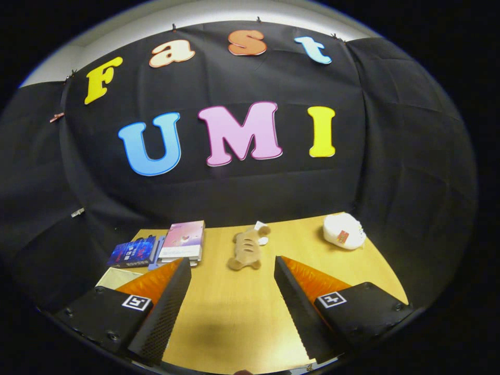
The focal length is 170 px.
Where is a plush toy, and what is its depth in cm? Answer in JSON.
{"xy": [246, 249], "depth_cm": 57.8}
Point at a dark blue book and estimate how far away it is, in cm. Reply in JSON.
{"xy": [130, 255], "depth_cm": 59.0}
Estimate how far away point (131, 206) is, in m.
0.885
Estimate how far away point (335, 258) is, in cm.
51.1
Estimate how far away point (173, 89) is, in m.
0.594
